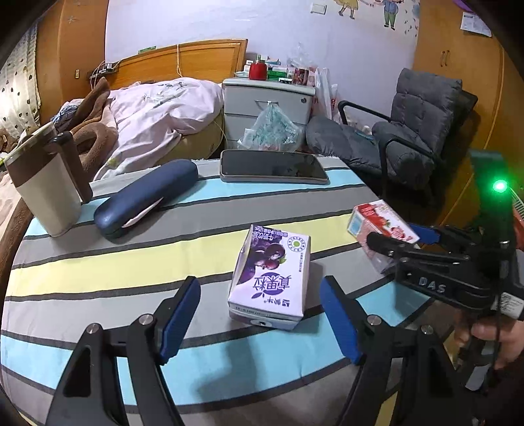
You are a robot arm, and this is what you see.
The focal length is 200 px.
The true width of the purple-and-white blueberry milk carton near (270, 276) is 5.0 centimeters.
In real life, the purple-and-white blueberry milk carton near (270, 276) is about 7.5 centimeters long.
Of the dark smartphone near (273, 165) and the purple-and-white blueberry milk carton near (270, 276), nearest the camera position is the purple-and-white blueberry milk carton.
